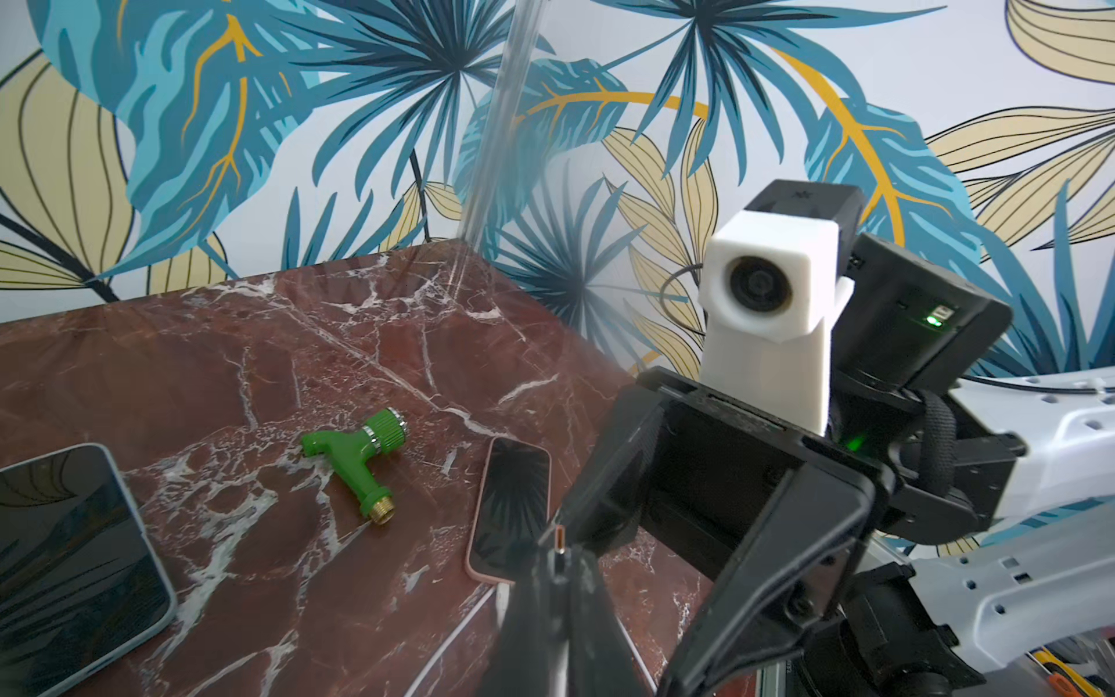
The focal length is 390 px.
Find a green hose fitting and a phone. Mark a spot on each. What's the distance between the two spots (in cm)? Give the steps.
Green hose fitting: pixel (381, 434), depth ~ 37.1 cm
Phone: pixel (513, 506), depth ~ 40.4 cm
Offset in the image plane ~ 14.4 cm
Depth offset = 40.4 - 37.1 = 3.3 cm
Total distance = sqrt(offset in the image plane**2 + depth offset**2) = sqrt(14.4**2 + 3.3**2) = 14.8 cm
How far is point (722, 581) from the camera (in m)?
0.11
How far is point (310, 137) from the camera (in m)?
0.48
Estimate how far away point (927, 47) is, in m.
0.44
